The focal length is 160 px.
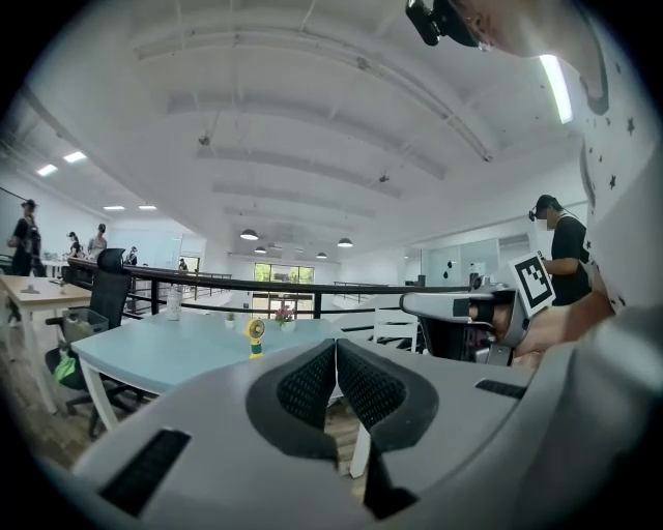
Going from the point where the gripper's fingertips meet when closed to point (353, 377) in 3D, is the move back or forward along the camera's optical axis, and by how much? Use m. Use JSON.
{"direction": "back", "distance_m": 0.022}

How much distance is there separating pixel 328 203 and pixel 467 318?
5.086 meters

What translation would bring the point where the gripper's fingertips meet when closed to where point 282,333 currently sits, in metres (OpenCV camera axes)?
(-0.277, 0.331, 0.678)

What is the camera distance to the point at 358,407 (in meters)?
0.078

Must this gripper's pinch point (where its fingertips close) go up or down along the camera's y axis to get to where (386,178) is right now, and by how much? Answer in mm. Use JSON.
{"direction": "up", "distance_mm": 1526}

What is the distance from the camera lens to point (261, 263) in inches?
250.41

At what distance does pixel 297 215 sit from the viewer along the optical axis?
5.488 m

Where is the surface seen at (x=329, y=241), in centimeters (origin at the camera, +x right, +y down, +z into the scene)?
(-8.5, -99.9, 712.9)

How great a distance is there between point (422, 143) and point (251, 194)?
4.445m

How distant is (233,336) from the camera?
0.645 meters

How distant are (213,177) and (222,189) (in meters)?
0.493

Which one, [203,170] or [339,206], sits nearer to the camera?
[203,170]

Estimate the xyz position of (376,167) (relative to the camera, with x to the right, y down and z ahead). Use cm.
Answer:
(103.2, -222.6, 320.8)

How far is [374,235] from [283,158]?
3.928 meters

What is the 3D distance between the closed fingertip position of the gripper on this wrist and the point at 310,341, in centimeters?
71.0

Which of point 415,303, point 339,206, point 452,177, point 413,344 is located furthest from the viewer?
point 339,206

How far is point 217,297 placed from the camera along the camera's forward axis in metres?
4.922

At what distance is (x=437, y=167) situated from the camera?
2782 millimetres

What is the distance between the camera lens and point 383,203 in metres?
4.583

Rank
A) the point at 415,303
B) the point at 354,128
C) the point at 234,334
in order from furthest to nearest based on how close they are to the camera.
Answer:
the point at 354,128
the point at 234,334
the point at 415,303

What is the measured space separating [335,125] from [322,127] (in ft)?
0.702

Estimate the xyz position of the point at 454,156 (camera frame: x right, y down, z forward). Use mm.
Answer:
(2519, -2200, 2351)

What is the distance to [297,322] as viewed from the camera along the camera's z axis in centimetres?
103.0

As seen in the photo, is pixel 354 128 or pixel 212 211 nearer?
pixel 354 128

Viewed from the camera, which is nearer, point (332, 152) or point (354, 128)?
point (354, 128)

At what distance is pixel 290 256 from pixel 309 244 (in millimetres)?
965

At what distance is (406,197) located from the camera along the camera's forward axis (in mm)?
4194
